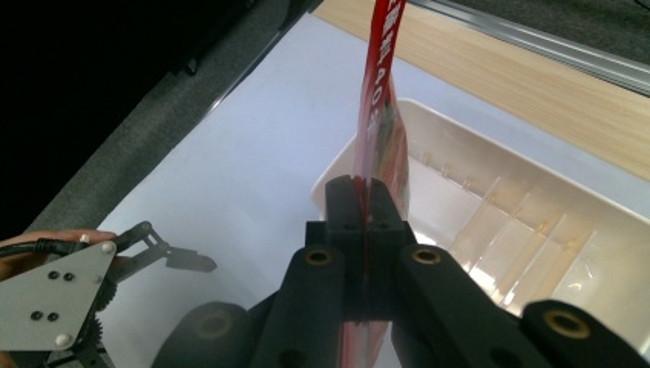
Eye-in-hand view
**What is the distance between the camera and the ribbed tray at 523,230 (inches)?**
12.4

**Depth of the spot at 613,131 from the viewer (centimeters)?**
35.4

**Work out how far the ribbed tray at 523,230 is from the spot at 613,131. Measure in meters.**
0.163

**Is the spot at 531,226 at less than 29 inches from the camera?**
Yes.

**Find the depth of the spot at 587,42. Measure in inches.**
45.4

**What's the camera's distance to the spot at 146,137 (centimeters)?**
142.9

